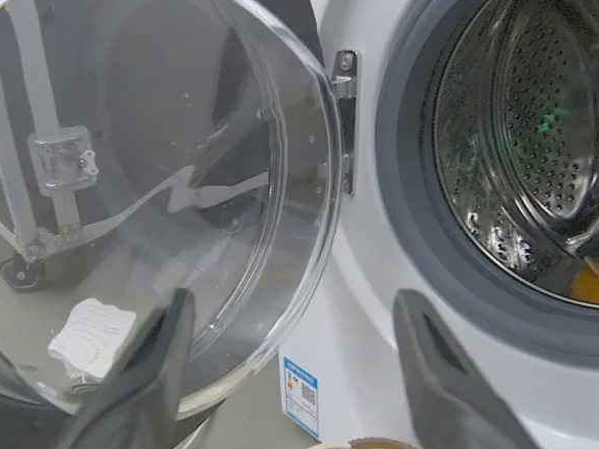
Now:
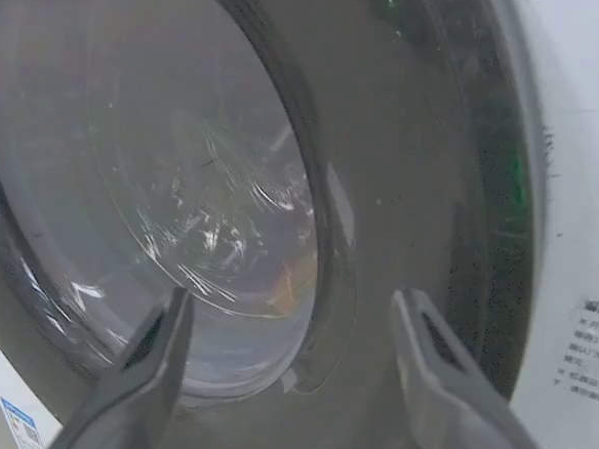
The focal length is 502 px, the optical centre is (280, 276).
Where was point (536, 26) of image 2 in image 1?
out of view
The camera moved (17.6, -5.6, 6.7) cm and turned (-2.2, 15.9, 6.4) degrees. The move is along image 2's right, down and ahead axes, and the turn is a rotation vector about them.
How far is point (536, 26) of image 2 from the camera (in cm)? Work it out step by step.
Match in image 1: out of view, so can't triangulate
Depth ≈ 17.4 cm
